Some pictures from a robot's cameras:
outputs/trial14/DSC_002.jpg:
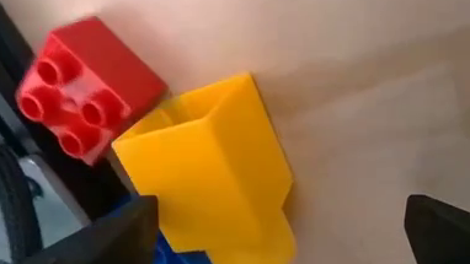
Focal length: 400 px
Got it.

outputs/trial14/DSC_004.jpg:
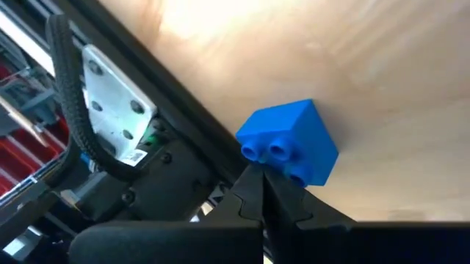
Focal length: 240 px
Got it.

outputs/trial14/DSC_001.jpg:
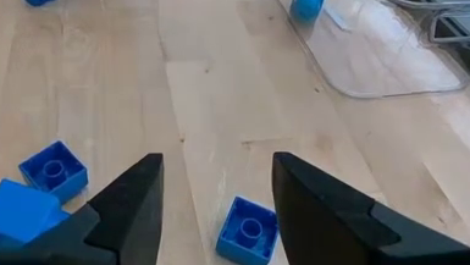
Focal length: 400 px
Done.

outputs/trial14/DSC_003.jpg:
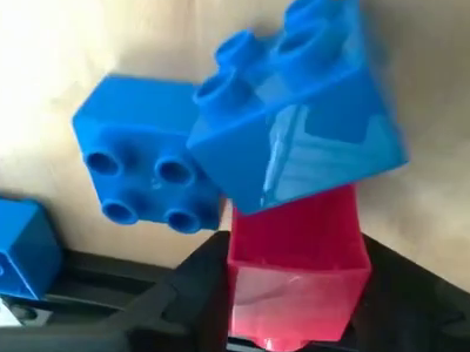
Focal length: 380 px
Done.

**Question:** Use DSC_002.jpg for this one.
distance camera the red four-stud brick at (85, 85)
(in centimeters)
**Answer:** 11.2 centimetres

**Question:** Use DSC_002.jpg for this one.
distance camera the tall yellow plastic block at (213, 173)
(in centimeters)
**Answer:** 10.0 centimetres

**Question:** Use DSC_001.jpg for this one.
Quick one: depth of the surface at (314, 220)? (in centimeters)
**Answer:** 8.3 centimetres

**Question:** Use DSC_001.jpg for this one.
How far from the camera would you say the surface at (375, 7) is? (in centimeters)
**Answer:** 48.6 centimetres

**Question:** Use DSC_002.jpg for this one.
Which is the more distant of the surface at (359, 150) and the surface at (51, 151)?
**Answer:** The surface at (51, 151)

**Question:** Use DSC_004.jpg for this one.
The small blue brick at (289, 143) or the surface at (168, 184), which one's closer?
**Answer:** The small blue brick at (289, 143)

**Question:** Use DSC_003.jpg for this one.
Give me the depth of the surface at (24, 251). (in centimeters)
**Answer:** 12.6 centimetres

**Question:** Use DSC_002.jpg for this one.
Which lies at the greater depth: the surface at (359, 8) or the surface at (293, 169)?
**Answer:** The surface at (293, 169)

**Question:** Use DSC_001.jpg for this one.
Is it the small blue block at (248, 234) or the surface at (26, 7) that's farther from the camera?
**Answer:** The surface at (26, 7)

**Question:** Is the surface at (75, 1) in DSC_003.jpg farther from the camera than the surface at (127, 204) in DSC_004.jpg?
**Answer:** No

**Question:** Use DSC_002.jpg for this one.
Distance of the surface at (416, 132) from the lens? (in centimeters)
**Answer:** 10.3 centimetres

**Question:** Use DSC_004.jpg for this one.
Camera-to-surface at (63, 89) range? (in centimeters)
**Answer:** 9.4 centimetres

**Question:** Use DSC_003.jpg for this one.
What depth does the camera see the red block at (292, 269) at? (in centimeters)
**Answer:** 8.3 centimetres

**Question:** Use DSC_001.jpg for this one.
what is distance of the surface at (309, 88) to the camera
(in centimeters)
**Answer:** 37.2 centimetres

